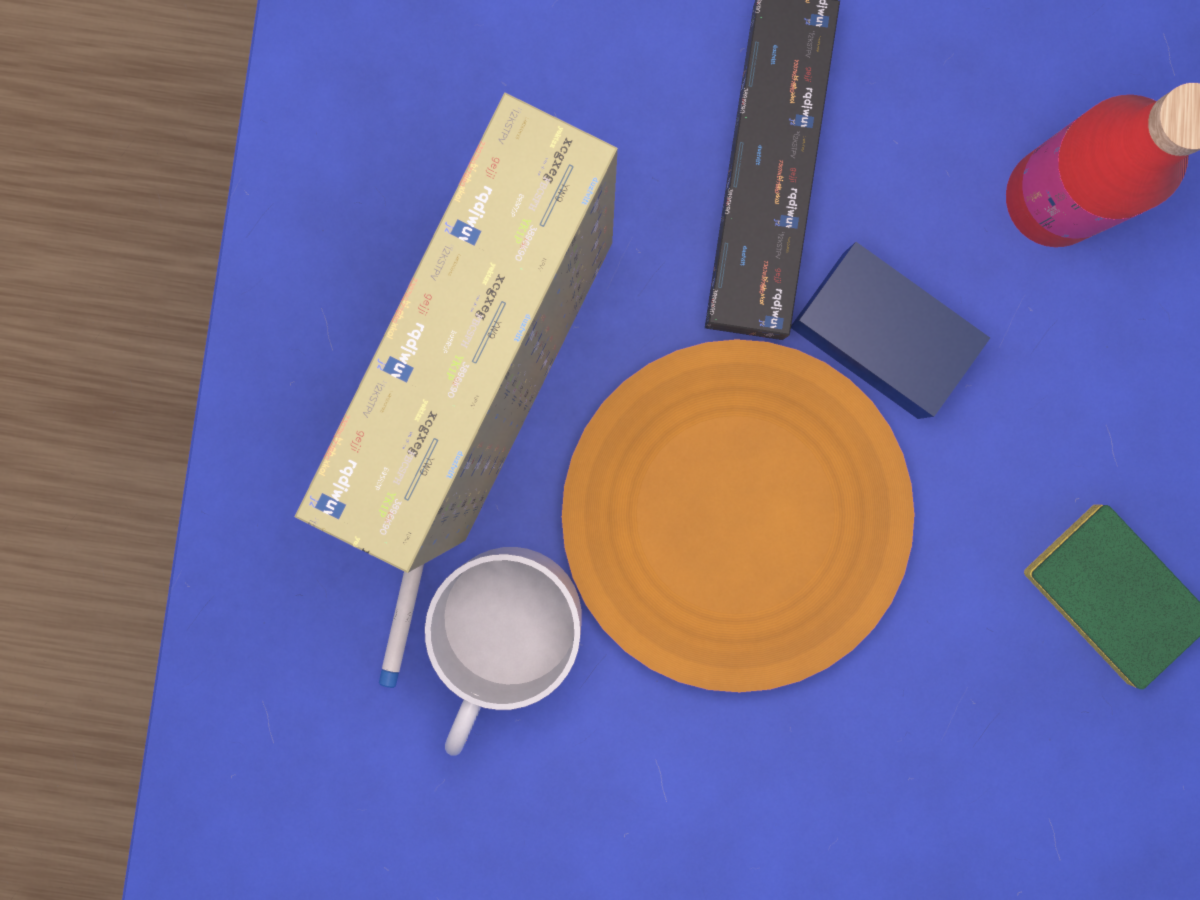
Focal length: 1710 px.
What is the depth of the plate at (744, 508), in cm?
98.5
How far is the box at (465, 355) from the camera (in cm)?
70.3
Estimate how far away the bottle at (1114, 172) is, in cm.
85.5
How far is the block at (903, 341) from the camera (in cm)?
95.7
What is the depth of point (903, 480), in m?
0.98
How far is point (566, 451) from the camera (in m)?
1.00
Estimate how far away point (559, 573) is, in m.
0.95
